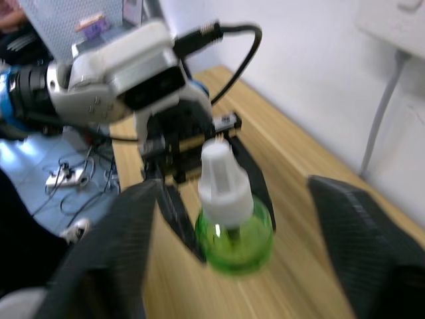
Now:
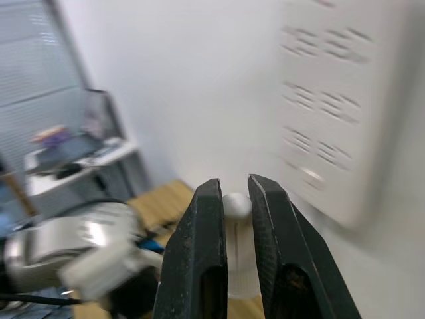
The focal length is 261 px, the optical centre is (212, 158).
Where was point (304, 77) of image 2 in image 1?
out of view
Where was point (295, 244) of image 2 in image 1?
on the gripper
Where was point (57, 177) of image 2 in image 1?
hidden
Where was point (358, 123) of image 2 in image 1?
out of view
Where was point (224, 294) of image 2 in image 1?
on the gripper
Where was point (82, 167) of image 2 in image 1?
hidden
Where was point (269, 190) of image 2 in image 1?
on the gripper
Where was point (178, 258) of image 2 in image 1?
on the gripper
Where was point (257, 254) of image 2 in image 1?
on the gripper
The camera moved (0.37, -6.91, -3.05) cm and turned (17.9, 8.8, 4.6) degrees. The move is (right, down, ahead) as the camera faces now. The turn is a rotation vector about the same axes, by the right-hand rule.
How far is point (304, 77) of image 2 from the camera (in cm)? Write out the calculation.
Match in image 1: out of view, so can't triangulate
Depth by eye ≈ 18.6 cm
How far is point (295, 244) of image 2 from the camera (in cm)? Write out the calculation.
Match in image 1: it moves with the camera, so can't triangulate
Depth by eye ≈ 6.3 cm
